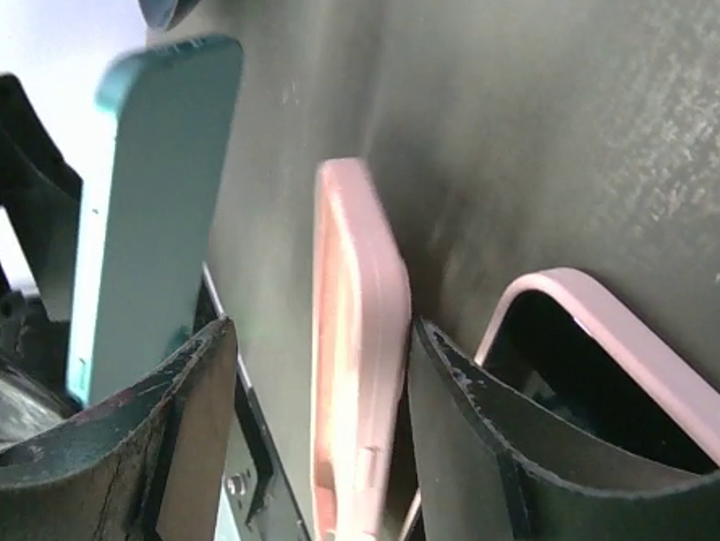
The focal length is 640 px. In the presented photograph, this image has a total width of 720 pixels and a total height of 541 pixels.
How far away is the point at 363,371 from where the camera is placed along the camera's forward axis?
134 millimetres

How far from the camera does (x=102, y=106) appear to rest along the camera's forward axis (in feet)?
0.452

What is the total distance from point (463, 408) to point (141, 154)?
0.103m

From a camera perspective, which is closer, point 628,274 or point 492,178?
point 628,274

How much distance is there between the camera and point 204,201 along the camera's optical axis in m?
0.201

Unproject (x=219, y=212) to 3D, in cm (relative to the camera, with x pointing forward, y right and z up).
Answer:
(38.4, -8.6, 3.5)

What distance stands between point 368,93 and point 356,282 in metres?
0.097

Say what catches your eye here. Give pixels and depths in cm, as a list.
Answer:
- empty pink phone case [363,339]: 12.9 cm

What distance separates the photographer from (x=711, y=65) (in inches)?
4.12

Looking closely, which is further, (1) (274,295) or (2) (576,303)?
(1) (274,295)

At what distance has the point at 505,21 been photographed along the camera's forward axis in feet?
0.473

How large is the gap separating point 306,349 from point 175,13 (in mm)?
172

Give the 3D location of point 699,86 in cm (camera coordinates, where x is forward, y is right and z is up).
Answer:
(10.7, 5.7, 3.1)

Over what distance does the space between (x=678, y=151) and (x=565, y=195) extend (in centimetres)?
2.8

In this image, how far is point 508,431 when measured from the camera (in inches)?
3.34

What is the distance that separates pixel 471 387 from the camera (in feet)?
0.334

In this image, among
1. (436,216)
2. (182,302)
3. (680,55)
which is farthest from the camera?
(182,302)

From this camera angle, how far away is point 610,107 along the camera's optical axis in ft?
0.404
